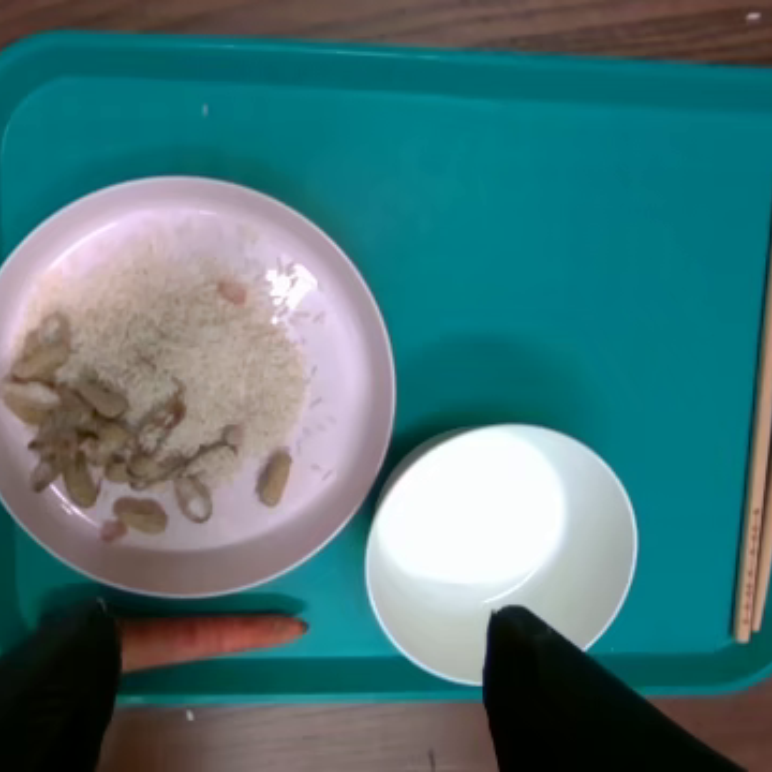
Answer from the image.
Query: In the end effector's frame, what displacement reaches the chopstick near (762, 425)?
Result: right 22.7 cm, down 9.6 cm, forward 22.9 cm
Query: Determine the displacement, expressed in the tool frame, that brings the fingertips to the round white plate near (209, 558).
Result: left 4.5 cm, down 14.5 cm, forward 18.9 cm
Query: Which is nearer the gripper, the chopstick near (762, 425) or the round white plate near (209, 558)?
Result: the round white plate
